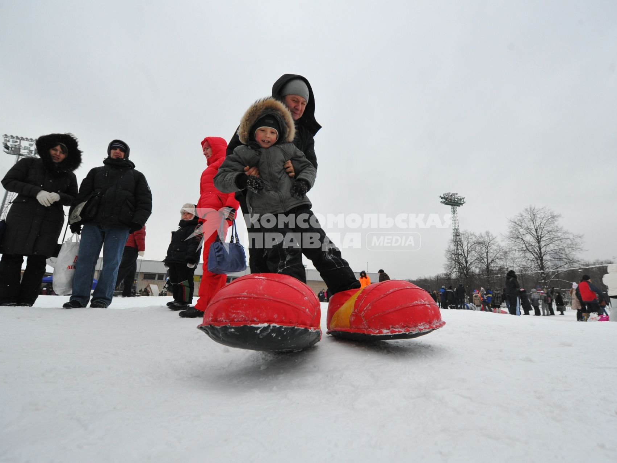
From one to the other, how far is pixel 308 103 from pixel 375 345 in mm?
2041

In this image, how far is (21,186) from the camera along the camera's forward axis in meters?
3.23

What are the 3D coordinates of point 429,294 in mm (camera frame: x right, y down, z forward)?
(695, 360, 1726)

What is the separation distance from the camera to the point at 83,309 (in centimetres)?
296

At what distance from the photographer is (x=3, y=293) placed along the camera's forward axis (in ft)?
10.1

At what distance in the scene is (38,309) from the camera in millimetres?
2766

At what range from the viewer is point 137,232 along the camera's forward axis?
6.47 m

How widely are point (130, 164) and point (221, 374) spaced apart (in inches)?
133

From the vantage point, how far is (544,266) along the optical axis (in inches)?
971

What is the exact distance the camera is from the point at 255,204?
2.02 metres

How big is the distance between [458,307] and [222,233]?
18.0 meters

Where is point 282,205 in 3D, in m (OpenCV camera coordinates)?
(-0.16, -0.17, 1.98)

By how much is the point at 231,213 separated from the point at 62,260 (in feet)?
6.26

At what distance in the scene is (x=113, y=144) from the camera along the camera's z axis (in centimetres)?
390

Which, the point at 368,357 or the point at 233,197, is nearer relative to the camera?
the point at 368,357

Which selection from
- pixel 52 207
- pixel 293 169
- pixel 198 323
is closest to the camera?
pixel 293 169

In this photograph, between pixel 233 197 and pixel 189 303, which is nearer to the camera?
pixel 233 197

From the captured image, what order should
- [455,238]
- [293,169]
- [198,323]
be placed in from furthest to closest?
[455,238]
[198,323]
[293,169]

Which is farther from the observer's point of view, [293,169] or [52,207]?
[52,207]

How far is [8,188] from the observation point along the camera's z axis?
3287mm

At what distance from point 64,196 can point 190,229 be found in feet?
4.26

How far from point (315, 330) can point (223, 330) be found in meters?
0.42

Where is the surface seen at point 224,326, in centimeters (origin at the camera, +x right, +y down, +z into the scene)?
(-32, 37, 119)
